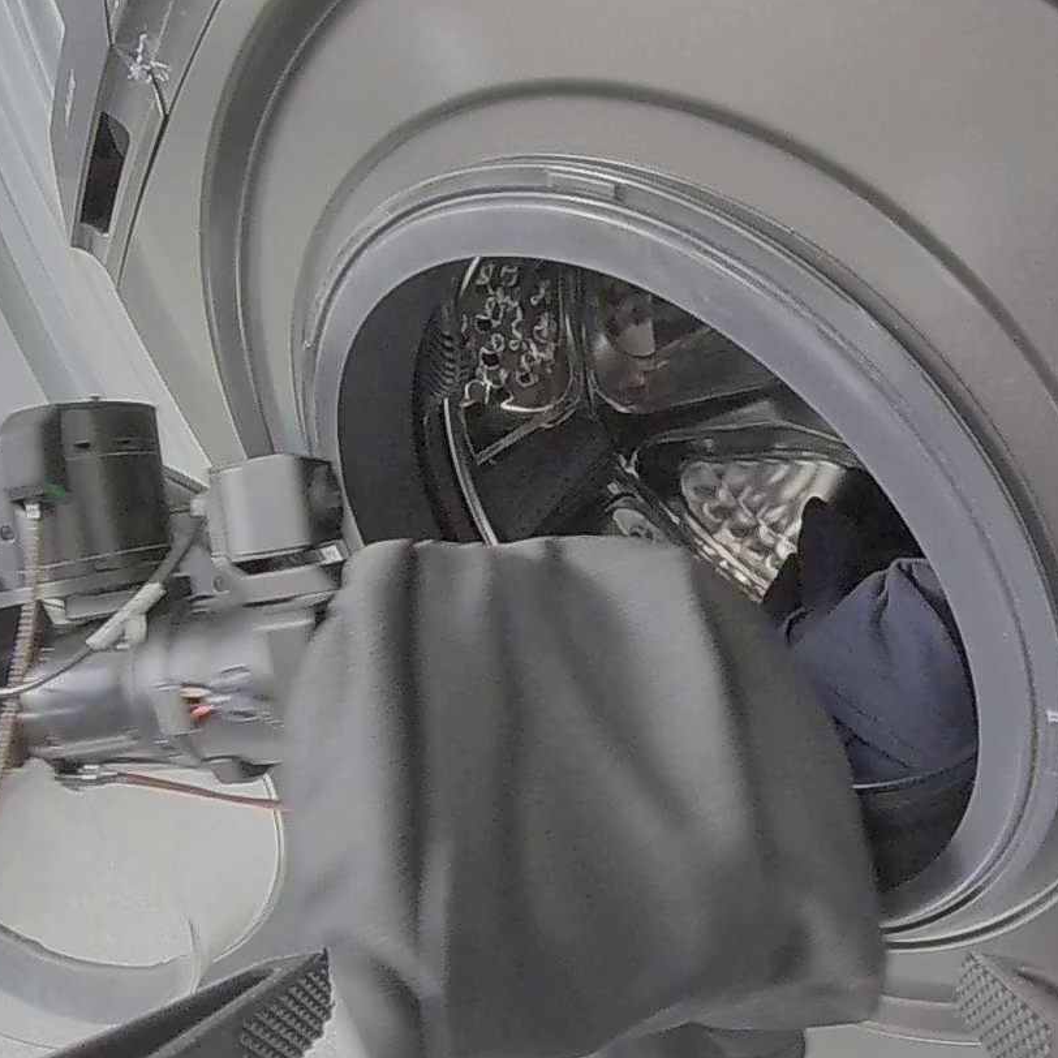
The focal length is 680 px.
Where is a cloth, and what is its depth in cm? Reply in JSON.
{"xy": [571, 791], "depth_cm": 14.5}
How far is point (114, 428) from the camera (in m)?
0.173
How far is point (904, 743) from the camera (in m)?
0.344
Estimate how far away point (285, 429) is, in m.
0.310
